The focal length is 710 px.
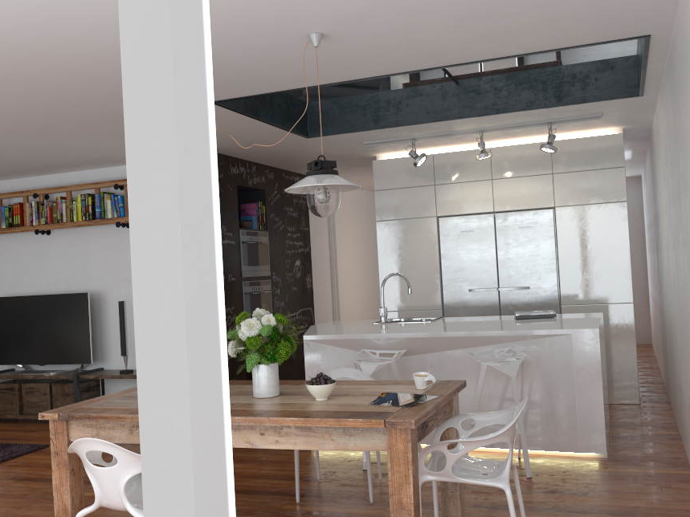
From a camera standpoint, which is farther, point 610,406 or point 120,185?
point 120,185

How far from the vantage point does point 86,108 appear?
477 centimetres

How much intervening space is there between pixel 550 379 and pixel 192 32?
416 cm

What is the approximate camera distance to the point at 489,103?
5.55 m

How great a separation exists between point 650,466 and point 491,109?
2832mm

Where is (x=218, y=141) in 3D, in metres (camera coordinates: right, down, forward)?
(-1.08, -1.00, 6.14)

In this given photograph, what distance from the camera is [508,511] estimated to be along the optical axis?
12.5 ft

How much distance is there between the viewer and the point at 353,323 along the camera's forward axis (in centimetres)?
584

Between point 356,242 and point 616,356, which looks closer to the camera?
point 616,356

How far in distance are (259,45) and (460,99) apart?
2.43 meters

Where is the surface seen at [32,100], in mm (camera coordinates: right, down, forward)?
(-1942, -982, 4501)

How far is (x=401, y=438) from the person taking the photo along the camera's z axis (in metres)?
2.87

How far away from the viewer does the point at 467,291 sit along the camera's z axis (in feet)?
22.5

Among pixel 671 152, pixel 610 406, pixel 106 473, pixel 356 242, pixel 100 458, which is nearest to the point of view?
pixel 106 473

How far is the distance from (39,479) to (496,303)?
412 centimetres

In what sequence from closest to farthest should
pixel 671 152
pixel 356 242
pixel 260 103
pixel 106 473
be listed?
pixel 106 473, pixel 671 152, pixel 260 103, pixel 356 242

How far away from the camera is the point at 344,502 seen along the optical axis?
4140 millimetres

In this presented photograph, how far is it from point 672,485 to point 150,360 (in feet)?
12.8

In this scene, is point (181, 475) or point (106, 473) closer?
point (181, 475)

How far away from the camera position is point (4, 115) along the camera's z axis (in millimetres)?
4838

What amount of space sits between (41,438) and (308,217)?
12.2 ft

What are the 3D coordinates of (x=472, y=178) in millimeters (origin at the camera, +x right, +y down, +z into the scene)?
(1233, -771, 6831)

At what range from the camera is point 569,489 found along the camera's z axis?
161 inches
